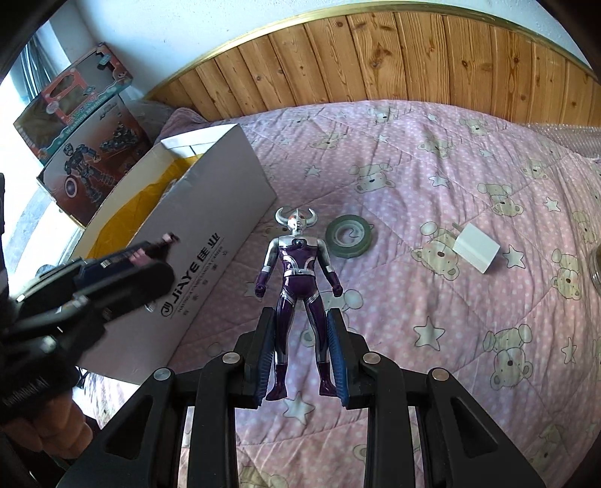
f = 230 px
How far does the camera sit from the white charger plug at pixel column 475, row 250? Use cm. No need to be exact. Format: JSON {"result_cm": 17}
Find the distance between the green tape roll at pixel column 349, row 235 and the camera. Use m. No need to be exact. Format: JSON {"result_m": 0.24}
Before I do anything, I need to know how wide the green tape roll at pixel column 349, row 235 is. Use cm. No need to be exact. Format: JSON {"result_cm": 5}
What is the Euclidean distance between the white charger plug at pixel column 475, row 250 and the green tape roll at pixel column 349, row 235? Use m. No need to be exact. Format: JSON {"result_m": 0.13}
